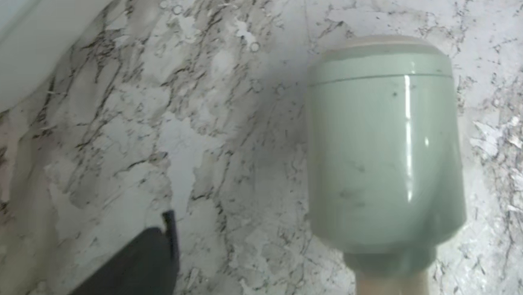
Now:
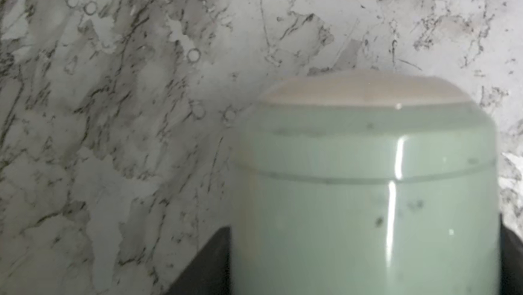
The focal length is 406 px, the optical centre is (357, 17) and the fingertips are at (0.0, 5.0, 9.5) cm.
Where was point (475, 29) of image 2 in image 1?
[454, 36]
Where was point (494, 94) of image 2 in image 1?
[467, 81]
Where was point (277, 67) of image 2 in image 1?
[315, 57]
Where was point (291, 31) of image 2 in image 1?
[326, 32]
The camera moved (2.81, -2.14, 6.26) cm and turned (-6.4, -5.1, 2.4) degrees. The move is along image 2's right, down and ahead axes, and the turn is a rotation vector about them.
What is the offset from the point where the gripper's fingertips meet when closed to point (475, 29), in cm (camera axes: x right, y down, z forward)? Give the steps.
Match in image 1: (454, 36)
Lens distortion: small
With the camera's turn undone = (454, 36) rotated by (6.4, 5.1, -2.4) degrees = (493, -14)
Parallax in y = -14 - 29 = -43 px
Pixels from centre = -14 - 17 = -31 px
Depth = (focal length * move down - pixels from centre * move ahead) / parallax = (406 * (-2.14) - (-31) * 6.26) / (-43) = (-868.84 - (-194.06)) / (-43) = -674.78 / (-43) = 15.7 cm
Right of the camera = (x - centre x) * depth / focal length = (475 - 357) * 15.7 / 406 = 4.6 cm
Down from the camera = (y - centre y) * depth / focal length = (29 - 17) * 15.7 / 406 = 0.5 cm
From the fingertips = (right, down, depth) - fingertips = (4.6, 0.5, 15.7) - (0.0, 5.0, 9.5) = (4.6, -4.5, 6.2) cm
If I closed now, would that point be between the fingertips? no
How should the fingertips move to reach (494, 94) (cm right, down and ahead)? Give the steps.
Match in image 1: (467, 81)
Lens distortion: small
With the camera's turn undone = (467, 81) rotated by (6.4, 5.1, -2.4) degrees = (507, 31)
Parallax in y = 31 - 94 = -63 px
Pixels from centre = 31 - 17 = 14 px
Depth = (focal length * move down - pixels from centre * move ahead) / parallax = (406 * (-2.14) - 14 * 6.26) / (-63) = (-868.84 - 87.64) / (-63) = -956.48 / (-63) = 15.2 cm
Right of the camera ≈ 5.1 cm
Down from the camera ≈ 2.7 cm
From the fingertips = (right, down, depth) - fingertips = (5.1, 2.7, 15.2) - (0.0, 5.0, 9.5) = (5.1, -2.3, 5.7) cm
If I closed now, would that point be between the fingertips? no
